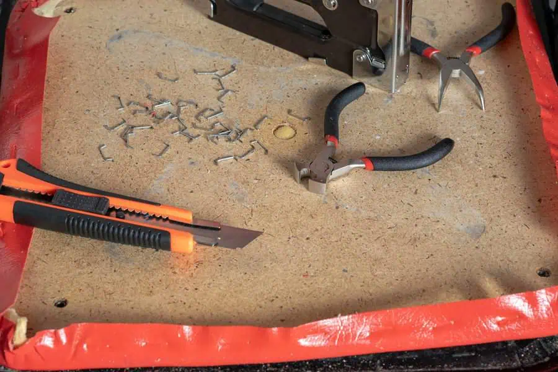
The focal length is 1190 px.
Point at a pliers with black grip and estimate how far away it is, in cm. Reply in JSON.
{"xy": [367, 163], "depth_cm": 68.2}
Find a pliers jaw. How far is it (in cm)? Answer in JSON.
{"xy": [324, 169], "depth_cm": 68.1}
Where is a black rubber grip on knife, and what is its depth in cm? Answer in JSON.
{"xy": [89, 226], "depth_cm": 63.9}
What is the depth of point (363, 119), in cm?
72.4
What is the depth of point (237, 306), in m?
0.633
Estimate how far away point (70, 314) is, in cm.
63.0
